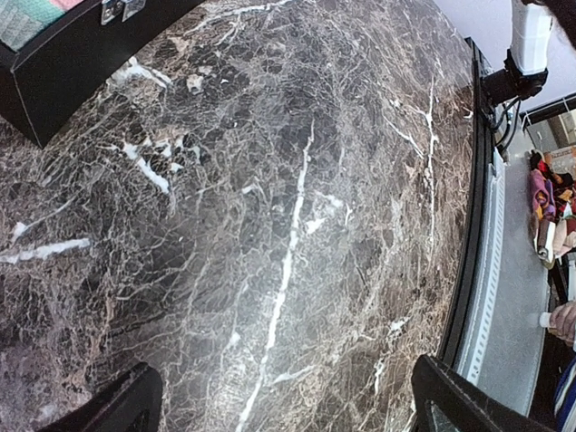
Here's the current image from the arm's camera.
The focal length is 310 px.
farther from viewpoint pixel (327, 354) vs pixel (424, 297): Pixel (424, 297)
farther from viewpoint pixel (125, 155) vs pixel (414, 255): Pixel (414, 255)
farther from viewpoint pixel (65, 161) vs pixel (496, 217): Pixel (496, 217)
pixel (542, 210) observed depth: 561 mm
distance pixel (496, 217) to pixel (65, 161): 530 mm
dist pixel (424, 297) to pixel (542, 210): 547 mm
